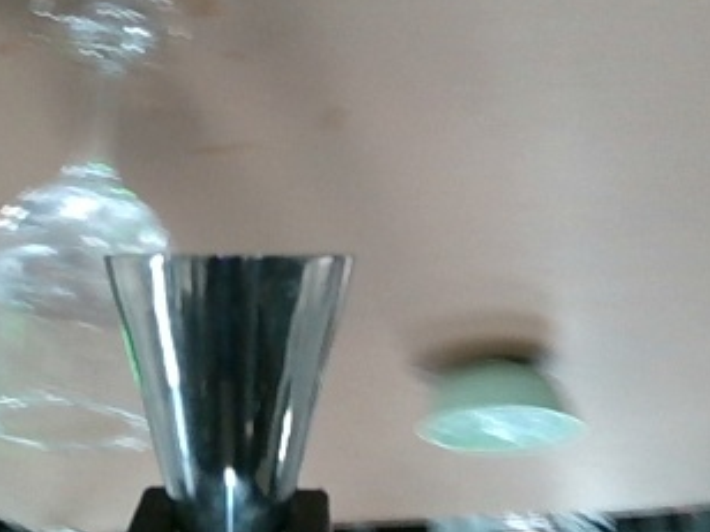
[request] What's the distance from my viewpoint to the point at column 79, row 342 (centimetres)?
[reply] About 32.4 centimetres.
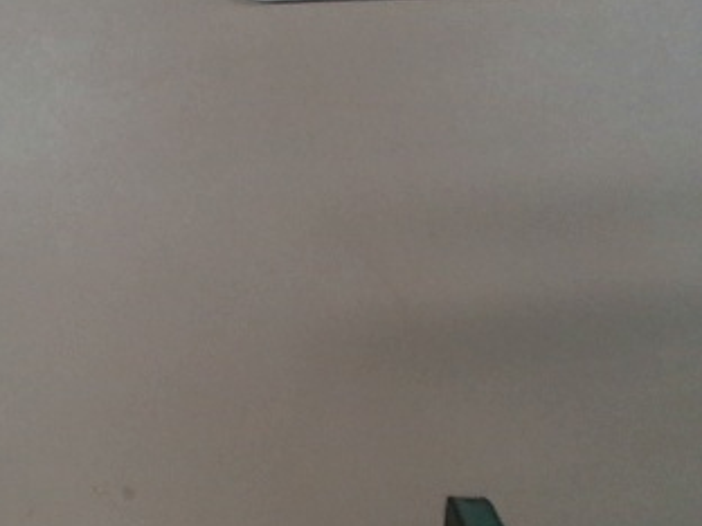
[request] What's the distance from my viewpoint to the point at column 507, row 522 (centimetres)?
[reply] About 61.4 centimetres.
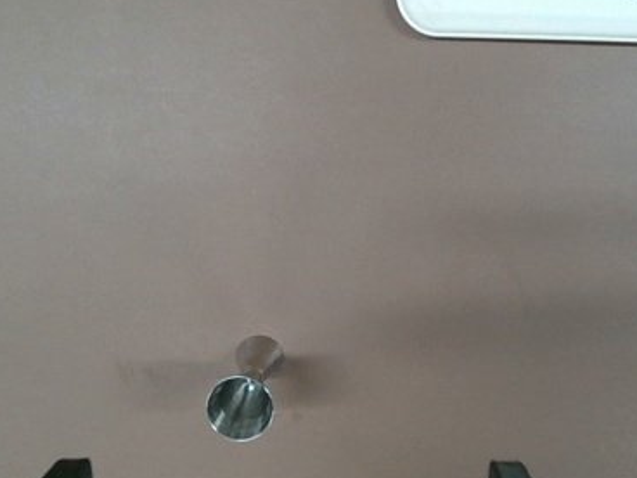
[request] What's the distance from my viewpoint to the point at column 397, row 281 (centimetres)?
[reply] About 56.7 centimetres.
